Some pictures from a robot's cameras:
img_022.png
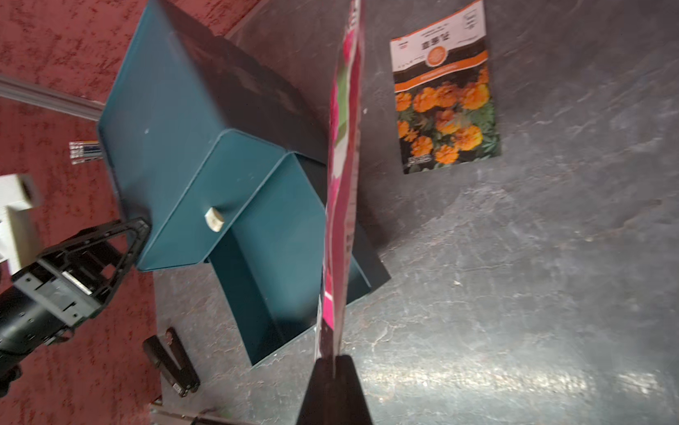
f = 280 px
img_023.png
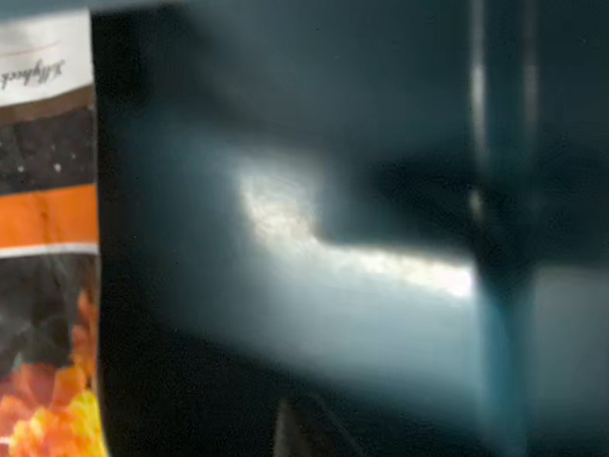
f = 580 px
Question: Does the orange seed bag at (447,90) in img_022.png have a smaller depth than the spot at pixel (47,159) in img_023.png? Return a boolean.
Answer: false

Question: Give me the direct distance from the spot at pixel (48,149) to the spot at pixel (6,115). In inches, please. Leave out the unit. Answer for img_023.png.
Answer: 0.5

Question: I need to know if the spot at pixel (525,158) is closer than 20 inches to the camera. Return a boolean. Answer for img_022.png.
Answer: true

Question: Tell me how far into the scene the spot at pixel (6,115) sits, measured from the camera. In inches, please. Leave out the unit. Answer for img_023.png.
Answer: 4.1

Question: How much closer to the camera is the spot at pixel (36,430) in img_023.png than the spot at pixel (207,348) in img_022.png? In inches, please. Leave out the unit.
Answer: 18.2

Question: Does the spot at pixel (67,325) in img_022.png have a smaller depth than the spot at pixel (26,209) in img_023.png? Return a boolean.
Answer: false

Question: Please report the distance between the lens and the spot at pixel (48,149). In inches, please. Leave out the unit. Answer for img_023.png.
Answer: 4.2

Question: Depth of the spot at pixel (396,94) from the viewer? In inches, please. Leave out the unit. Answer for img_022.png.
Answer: 14.9

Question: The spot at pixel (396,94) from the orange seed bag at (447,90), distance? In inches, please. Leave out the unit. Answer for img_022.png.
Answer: 2.6

